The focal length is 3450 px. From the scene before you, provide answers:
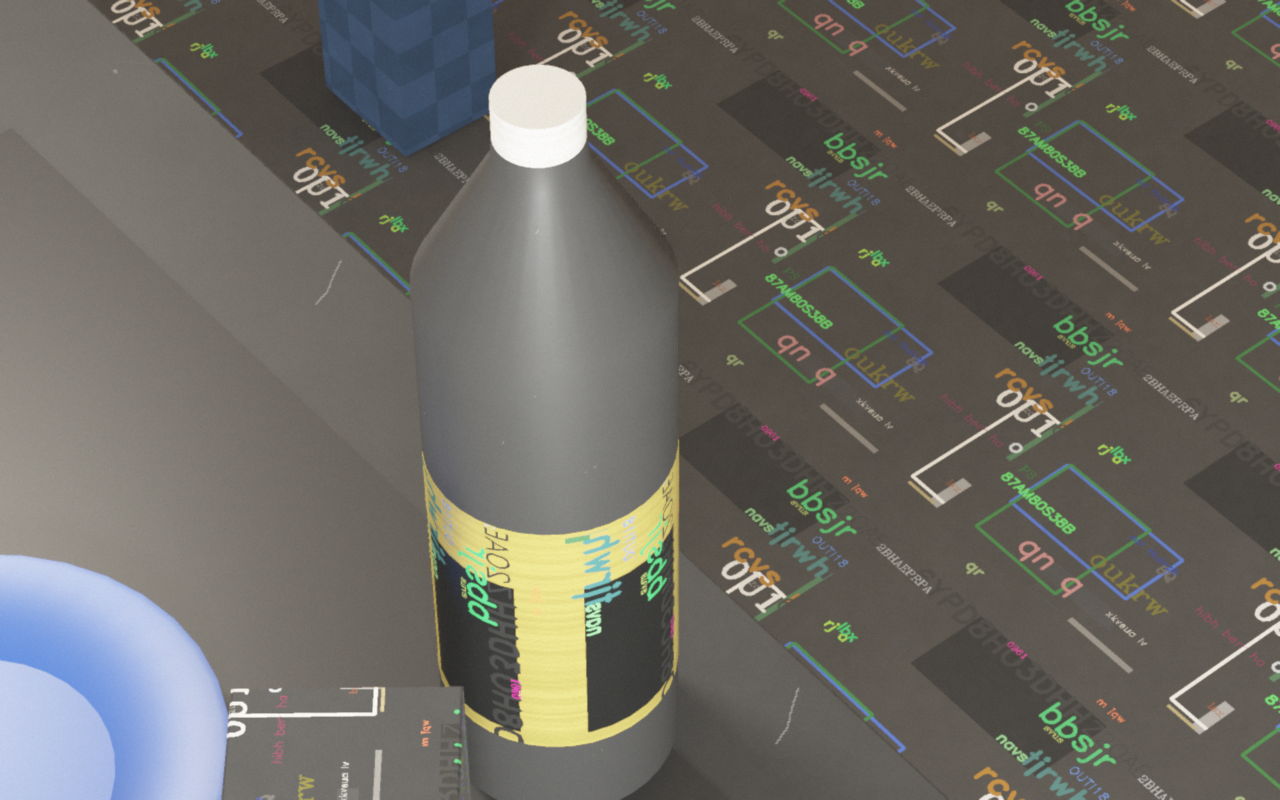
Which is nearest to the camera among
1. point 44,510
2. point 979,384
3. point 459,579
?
point 459,579

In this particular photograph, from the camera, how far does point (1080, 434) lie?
2.56 m

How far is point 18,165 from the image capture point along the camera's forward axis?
1.51 m

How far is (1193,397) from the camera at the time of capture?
2591mm

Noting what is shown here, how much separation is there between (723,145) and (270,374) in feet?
4.59

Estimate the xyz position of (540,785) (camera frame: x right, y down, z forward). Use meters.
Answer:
(-0.036, 0.140, 1.254)

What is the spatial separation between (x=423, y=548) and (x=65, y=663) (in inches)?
5.77

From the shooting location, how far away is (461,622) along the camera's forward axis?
1207mm

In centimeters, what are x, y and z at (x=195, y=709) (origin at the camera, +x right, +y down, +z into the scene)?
(-16.5, 11.5, 128.3)

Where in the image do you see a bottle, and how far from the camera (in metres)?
(551, 456), 1.124 metres

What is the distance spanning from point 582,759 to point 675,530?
0.10 m

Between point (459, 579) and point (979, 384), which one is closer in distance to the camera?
point (459, 579)

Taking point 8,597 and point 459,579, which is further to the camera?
point 8,597

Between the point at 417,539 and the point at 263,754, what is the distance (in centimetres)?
33.1

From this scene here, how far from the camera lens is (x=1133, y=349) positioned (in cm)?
262.5

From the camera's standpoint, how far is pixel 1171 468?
2541 millimetres

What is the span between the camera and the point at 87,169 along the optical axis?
1.51 metres

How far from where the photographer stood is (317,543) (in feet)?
4.45
